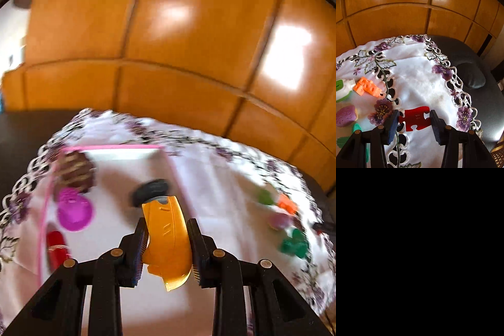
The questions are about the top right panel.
Taking the orange block @ (x=367, y=88) as the closer one, how much farther is the cloth @ (x=416, y=79) in cm? A rough figure will do.
5
How far apart, point to point, are the cloth @ (x=416, y=79) and the spot at (x=417, y=67) in cm? A rough figure will do.
4
Relative to the camera, is the spot at (x=417, y=67) farther off than the spot at (x=452, y=133)? Reply YES or NO.
YES
how far away is the spot at (x=442, y=64) from the camera in this shot
I need it in cm. A rough figure will do.
24
what depth is the spot at (x=457, y=112) at
I need it in cm. A rough figure will do.
16
